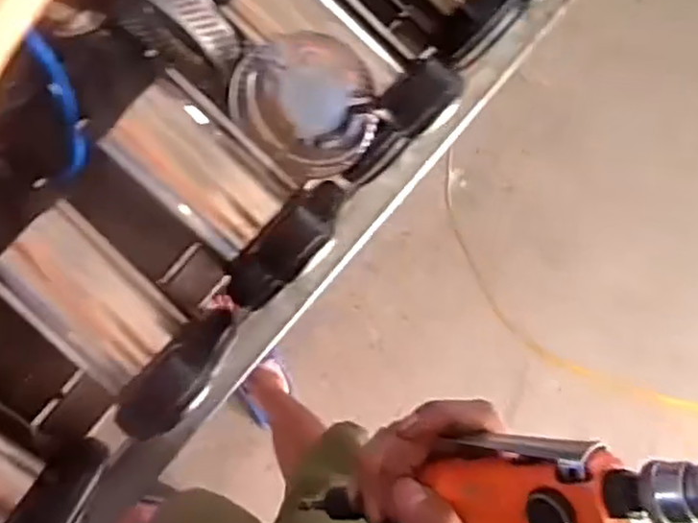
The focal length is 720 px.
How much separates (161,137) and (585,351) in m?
1.21

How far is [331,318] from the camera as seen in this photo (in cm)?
151.7

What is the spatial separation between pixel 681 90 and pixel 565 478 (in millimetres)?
1542

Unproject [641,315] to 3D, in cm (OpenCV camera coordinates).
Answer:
(59.0, 10.6, 151.3)

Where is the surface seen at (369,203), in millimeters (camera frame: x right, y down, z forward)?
(17, -52, 641)

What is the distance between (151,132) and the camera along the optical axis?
1.716 feet

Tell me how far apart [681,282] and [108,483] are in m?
1.45

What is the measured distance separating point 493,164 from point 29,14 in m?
1.25

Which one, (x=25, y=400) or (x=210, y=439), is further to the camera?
(x=210, y=439)

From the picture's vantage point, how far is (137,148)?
20.54 inches

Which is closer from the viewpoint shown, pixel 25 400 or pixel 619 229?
pixel 25 400

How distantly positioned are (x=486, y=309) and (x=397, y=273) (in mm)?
192

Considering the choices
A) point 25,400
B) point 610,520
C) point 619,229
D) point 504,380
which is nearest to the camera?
point 610,520

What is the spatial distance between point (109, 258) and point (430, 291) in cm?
101.4

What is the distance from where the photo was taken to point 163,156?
0.53m

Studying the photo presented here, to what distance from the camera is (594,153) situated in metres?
1.58

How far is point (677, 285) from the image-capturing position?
1.70 meters

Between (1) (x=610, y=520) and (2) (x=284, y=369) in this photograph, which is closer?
(1) (x=610, y=520)

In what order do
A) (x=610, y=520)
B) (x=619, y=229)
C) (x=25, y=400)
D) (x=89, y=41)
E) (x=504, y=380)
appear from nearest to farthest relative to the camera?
(x=610, y=520), (x=89, y=41), (x=25, y=400), (x=504, y=380), (x=619, y=229)

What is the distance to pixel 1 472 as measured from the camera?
0.54 meters

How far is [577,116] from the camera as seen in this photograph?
1.53 m

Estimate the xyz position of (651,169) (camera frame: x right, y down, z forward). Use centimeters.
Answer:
(67.2, -20.9, 165.6)

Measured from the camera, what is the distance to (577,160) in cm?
154.9
